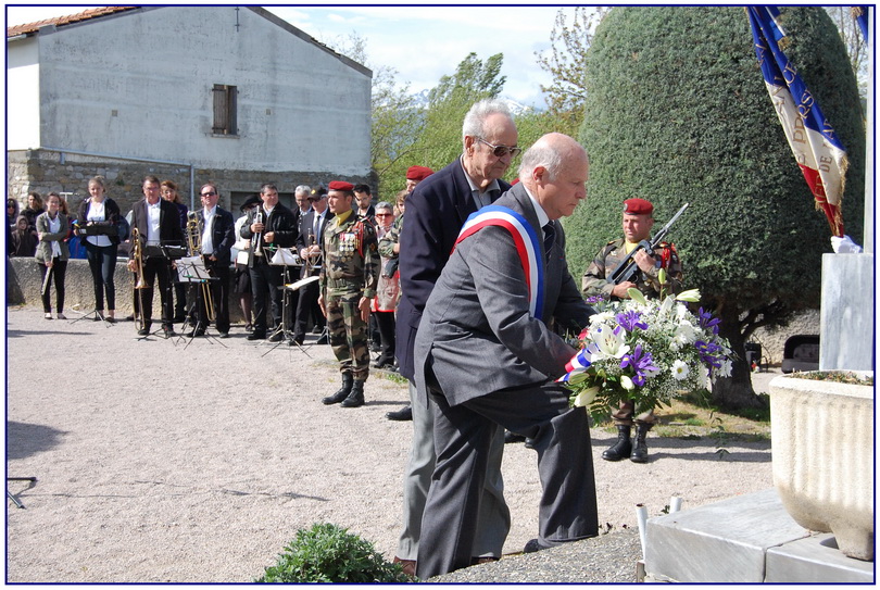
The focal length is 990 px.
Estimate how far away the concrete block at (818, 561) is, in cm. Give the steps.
Opposite edges: (764, 562), (872, 562)
True size: about 36.5 cm
Size in pixels = 872 - 764 = 108 px
Depth = focal length * true size / size in pixels = 990 * 36.5 / 108 = 334.6 cm
